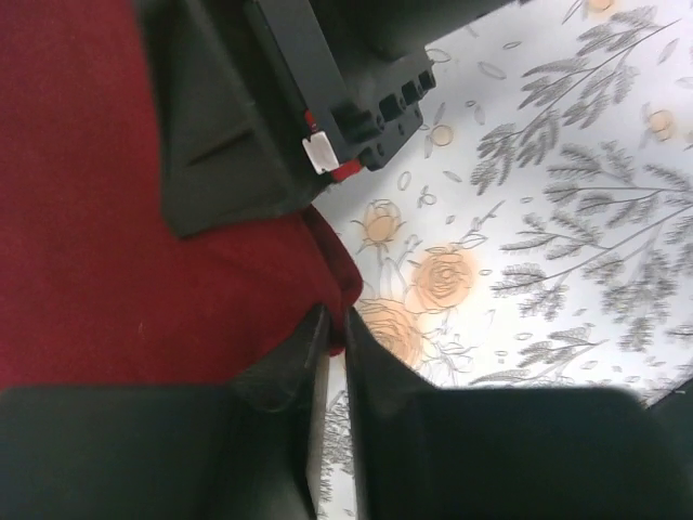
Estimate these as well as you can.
- Camera-to-spot at pixel x=114, y=310 range? Answer in a sentence.
- The camera is 15.7 centimetres from the spot at pixel x=114, y=310.
- Camera-to-spot at pixel x=380, y=57 range? Answer in a sentence.
- The camera is 10.6 centimetres from the spot at pixel x=380, y=57.
- Camera-to-spot at pixel x=197, y=148 range? Answer in a sentence.
- The camera is 12.2 centimetres from the spot at pixel x=197, y=148.
- Camera-to-spot at pixel x=631, y=369 range? Answer in a sentence.
- The camera is 20.5 centimetres from the spot at pixel x=631, y=369.
- Camera-to-spot at pixel x=347, y=220 range? Answer in a sentence.
- The camera is 19.1 centimetres from the spot at pixel x=347, y=220.
